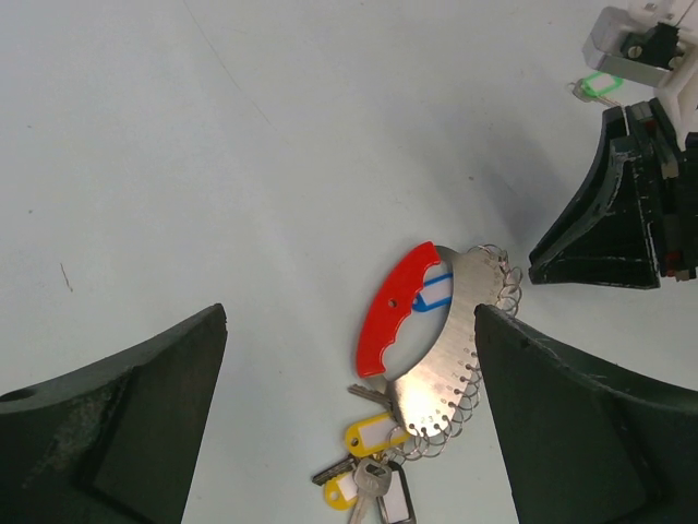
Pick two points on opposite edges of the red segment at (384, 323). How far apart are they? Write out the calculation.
Physical size ≈ 11.8 cm
Endpoints: (359, 375), (426, 242)
Size in the image = sqrt((426 - 359)^2 + (375 - 242)^2) = 149 px
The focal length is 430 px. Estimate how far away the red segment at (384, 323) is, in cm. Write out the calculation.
Depth = focal length * physical size / size in the image = 430 * 11.8 / 149 = 34.1 cm
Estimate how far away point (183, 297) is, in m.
0.324
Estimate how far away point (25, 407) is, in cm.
6.3
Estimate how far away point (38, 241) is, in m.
0.330
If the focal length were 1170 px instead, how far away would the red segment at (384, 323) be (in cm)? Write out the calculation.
Depth = focal length * physical size / size in the image = 1170 * 11.8 / 149 = 92.7 cm
